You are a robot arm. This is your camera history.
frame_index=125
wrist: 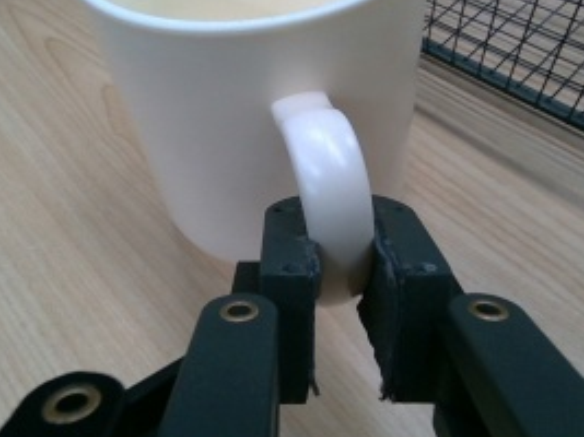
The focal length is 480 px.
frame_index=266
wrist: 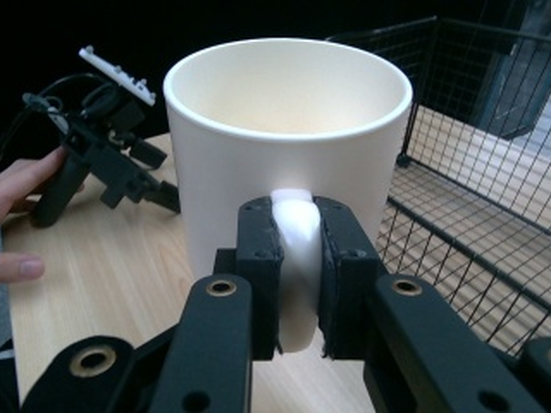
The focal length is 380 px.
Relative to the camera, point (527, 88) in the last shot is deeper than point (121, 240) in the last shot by 118 cm.
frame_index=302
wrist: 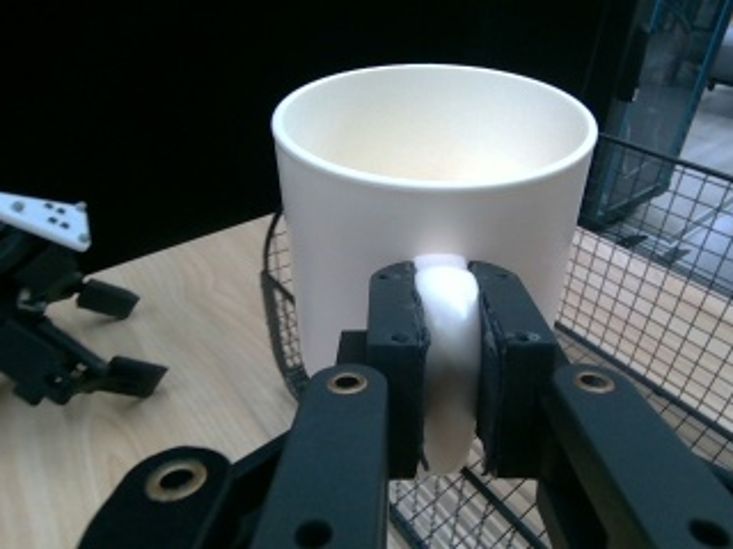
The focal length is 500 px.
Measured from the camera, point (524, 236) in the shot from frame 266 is 36 cm away.
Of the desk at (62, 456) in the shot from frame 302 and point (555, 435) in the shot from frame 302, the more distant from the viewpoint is the desk at (62, 456) in the shot from frame 302.
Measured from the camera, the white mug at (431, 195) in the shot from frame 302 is 9 cm away.
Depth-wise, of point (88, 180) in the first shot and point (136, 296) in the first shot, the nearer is point (136, 296) in the first shot.
